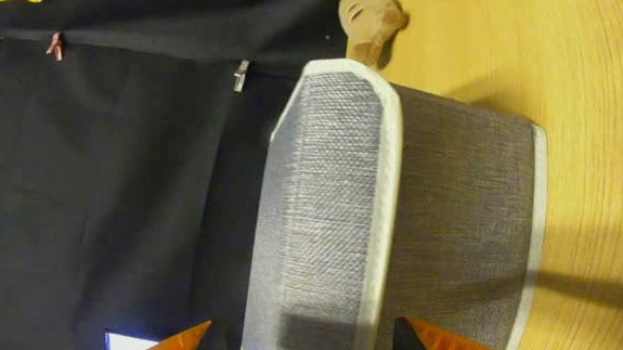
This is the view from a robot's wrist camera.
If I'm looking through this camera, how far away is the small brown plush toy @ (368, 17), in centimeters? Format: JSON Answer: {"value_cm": 47.1}
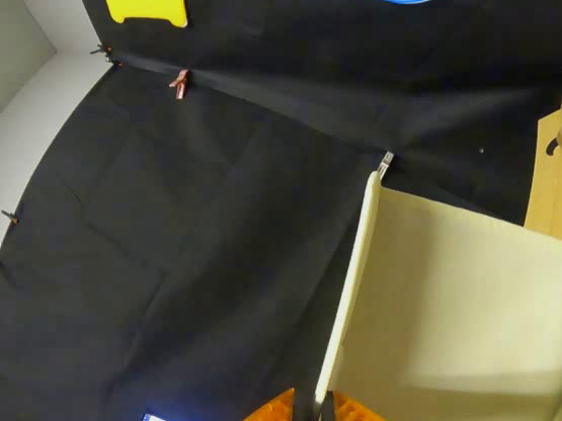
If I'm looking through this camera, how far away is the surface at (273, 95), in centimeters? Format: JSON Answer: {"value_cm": 101.0}
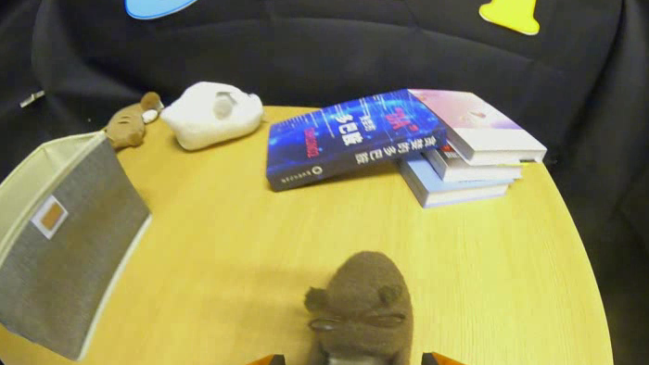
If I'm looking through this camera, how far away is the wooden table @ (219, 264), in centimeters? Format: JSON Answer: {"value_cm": 34.1}
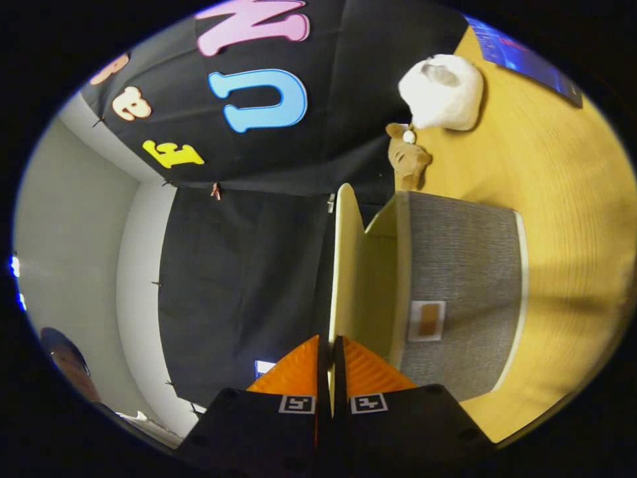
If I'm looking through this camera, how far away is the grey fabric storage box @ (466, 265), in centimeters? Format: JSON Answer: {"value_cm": 16.3}
